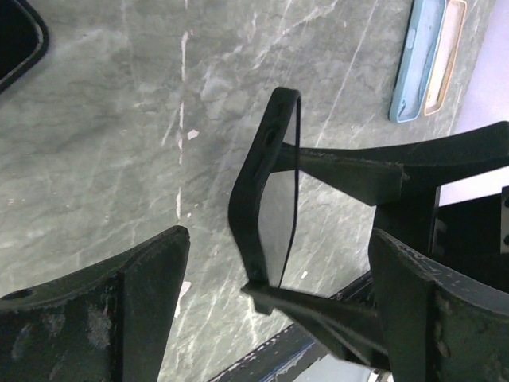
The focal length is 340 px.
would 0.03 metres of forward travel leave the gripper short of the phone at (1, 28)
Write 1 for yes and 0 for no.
1
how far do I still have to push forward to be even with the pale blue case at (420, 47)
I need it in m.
0.331
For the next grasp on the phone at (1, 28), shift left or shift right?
left
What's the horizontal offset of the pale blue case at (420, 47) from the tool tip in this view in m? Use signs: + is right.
0.163
